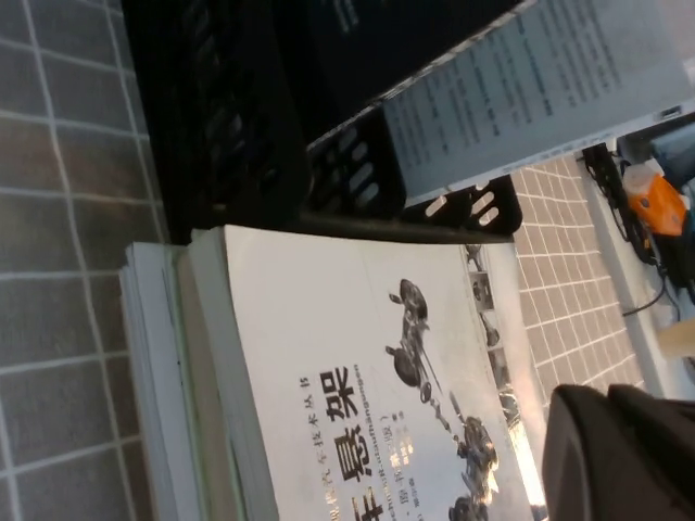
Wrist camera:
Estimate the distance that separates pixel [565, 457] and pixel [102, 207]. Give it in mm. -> 281
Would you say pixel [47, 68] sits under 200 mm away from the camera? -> Nope
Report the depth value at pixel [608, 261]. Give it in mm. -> 1051
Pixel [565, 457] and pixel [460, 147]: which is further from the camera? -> pixel [460, 147]
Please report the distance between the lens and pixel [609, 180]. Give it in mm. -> 1211
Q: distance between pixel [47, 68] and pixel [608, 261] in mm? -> 921
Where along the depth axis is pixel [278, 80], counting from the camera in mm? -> 321
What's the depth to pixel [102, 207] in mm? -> 329
